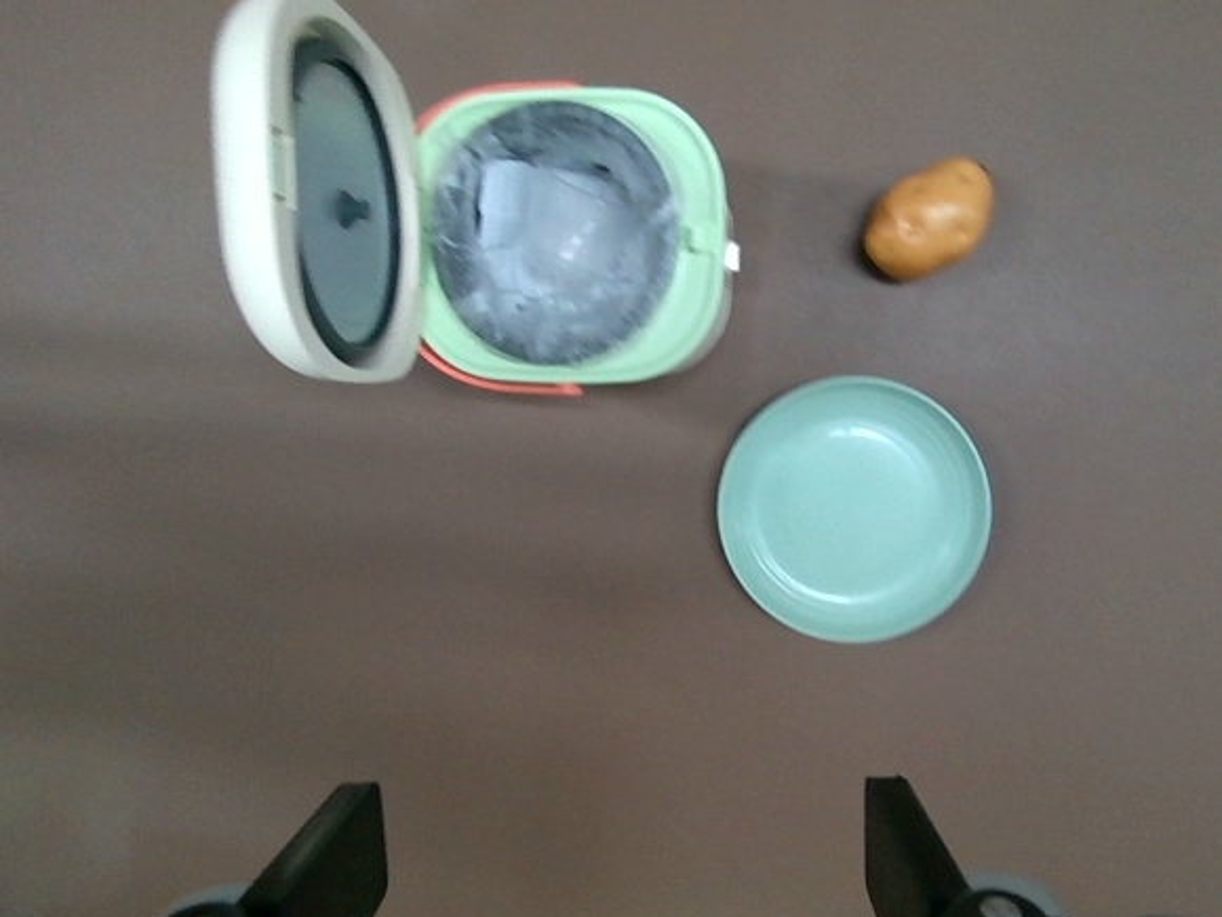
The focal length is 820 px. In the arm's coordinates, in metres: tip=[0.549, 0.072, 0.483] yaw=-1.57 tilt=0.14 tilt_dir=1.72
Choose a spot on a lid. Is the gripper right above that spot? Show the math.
Lid: at (317, 140)
Spot straight below the gripper: (760, 467)
Offset right in the picture ≈ -0.182 m
Offset up in the picture ≈ 0.180 m
Picture right, in the arm's axes = (cos(yaw), sin(yaw)) = (cos(-1.57), sin(-1.57)) = (0.001, -1.000)
Picture up, in the arm's axes = (-sin(yaw), cos(yaw)) = (1.000, 0.001)
Move = offset right × picture right + offset up × picture up = -0.182 × (0.001, -1.000) + 0.180 × (1.000, 0.001) = (0.180, 0.182) m
Goal = tip + move = (0.549, 0.072) + (0.180, 0.182) = (0.729, 0.254) m
Distance to move = √(0.180² + 0.182²) = 0.256 m
Lined up (within 0.02 m)? 0.256 ≥ 0.02, so no
